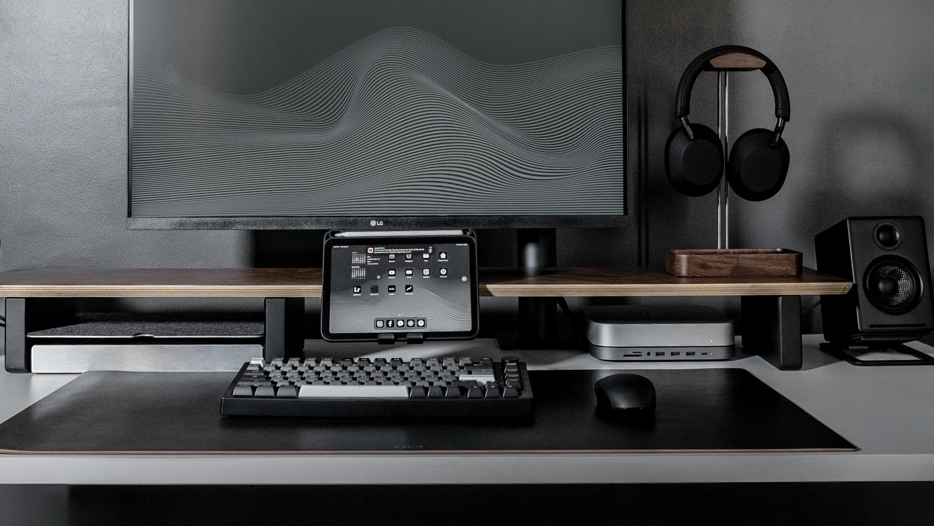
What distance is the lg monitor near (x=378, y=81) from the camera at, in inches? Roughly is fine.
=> Around 62 in.
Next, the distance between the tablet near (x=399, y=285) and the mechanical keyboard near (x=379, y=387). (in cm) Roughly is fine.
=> Around 19 cm.
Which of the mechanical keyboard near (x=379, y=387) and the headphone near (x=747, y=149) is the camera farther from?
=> The headphone.
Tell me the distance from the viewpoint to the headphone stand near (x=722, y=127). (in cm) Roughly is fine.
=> Around 163 cm.
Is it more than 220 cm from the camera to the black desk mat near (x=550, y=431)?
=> No.
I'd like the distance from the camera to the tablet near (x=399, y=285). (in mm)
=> Around 1477 mm.
